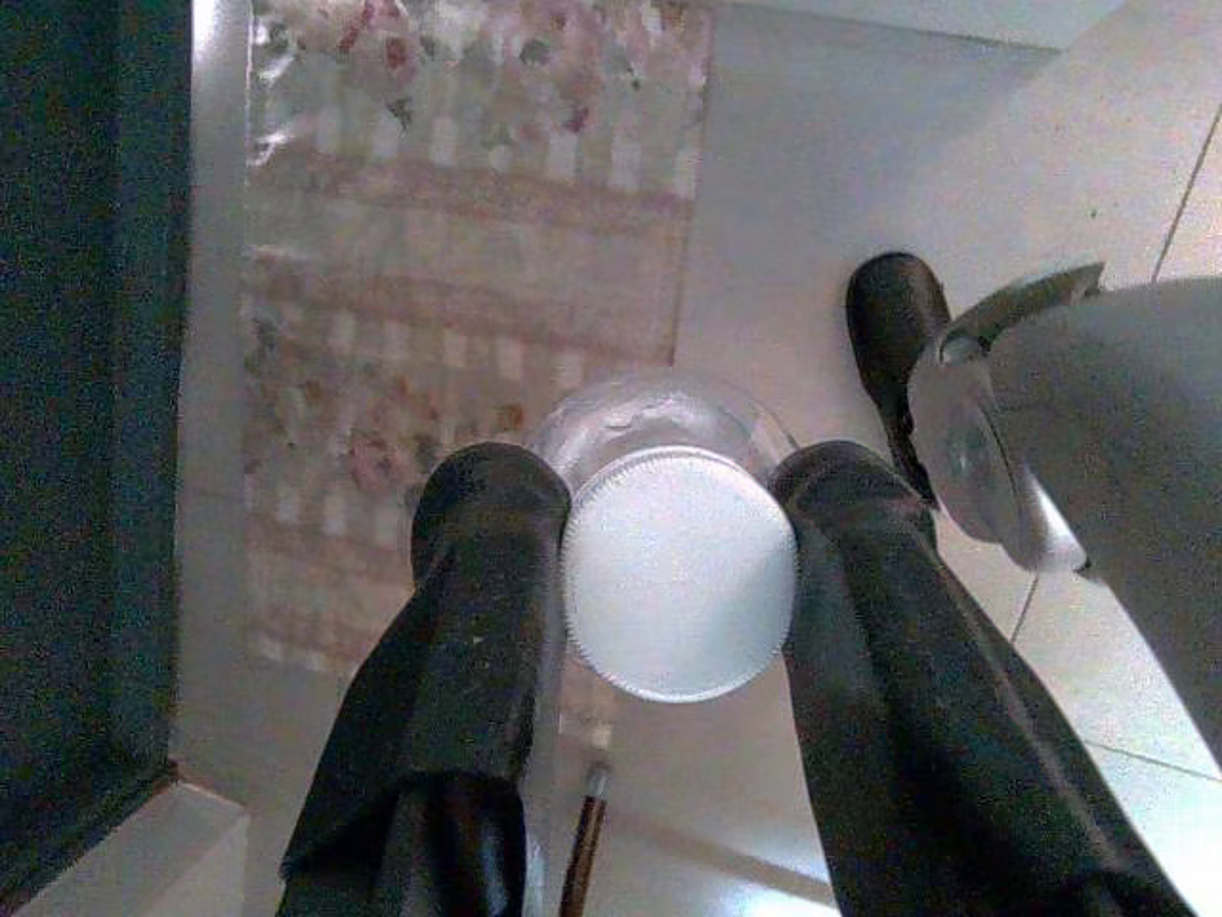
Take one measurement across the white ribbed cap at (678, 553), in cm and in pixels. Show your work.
Actual span ~ 3.1 cm
Edge pixels: (678, 447), (678, 702)
Span in the image = 702 - 447 = 255 px
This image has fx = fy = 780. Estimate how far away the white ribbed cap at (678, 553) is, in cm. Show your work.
Distance from the camera = focal length * actual span / span in the image = 780 * 3.1 / 255 = 9.5 cm
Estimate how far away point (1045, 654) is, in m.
0.63
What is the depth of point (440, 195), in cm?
64.3
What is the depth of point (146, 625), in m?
0.79
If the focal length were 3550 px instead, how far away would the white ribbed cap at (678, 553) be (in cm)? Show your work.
Distance from the camera = focal length * actual span / span in the image = 3550 * 3.1 / 255 = 43.2 cm
